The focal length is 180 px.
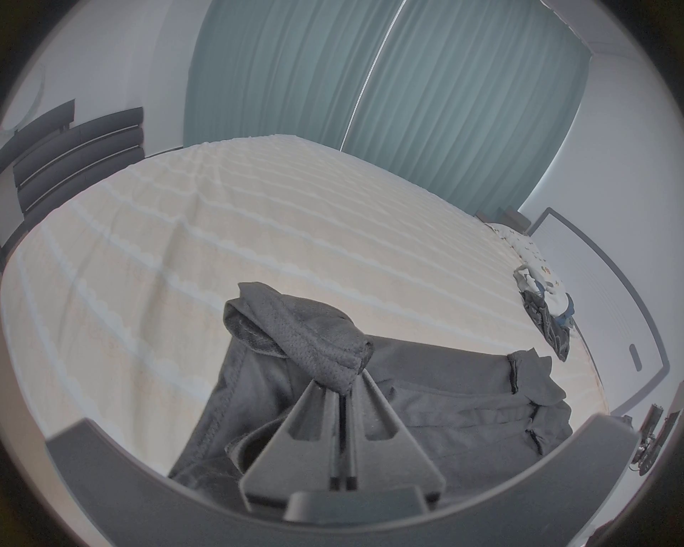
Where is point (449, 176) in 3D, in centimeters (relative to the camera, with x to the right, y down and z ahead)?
(89.2, -80.4, 127.8)

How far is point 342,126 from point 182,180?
4.376 ft

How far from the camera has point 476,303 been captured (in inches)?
12.68

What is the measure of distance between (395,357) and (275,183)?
1.328 ft

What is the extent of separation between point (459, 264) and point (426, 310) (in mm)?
250

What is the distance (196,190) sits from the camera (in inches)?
10.33

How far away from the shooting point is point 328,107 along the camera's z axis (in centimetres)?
108.2

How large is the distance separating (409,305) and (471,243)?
1.858ft

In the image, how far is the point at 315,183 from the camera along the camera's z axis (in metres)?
0.450

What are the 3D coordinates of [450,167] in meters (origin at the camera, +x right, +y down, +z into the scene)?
(0.879, -0.859, 1.228)

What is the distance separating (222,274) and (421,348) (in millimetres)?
238

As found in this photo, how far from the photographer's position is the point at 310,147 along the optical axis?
832 millimetres

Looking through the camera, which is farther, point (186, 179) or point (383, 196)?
point (383, 196)

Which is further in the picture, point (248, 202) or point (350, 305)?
point (248, 202)

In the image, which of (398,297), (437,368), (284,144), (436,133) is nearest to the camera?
(437,368)

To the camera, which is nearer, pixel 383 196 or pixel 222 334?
pixel 222 334

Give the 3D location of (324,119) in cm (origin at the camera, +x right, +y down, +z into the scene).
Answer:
(-12.7, -117.1, 114.8)

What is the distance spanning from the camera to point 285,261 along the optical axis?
22.5 centimetres

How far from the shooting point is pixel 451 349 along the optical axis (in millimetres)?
209

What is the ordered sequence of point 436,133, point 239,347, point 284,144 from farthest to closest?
point 436,133 > point 284,144 > point 239,347

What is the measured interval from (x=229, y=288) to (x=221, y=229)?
10.4 centimetres

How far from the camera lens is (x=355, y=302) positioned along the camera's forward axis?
0.716 feet

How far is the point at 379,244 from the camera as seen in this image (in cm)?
33.5
